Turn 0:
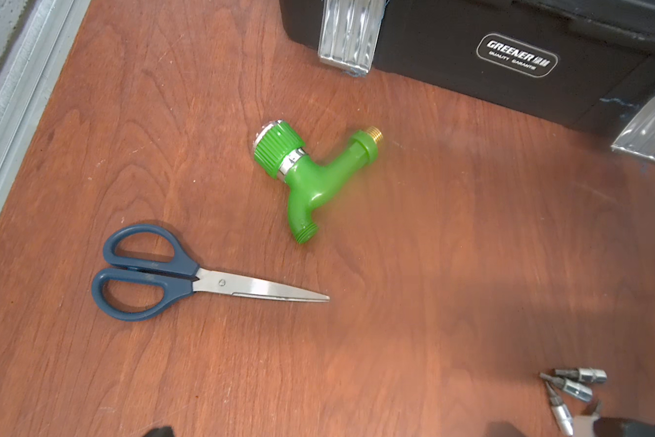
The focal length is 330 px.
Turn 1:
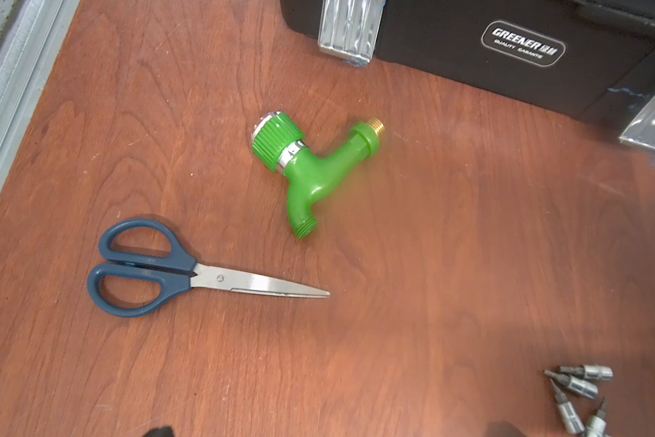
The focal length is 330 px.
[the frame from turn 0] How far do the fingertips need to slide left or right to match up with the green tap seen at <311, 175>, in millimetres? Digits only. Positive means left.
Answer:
+16
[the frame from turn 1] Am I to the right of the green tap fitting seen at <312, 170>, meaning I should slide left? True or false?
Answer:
true
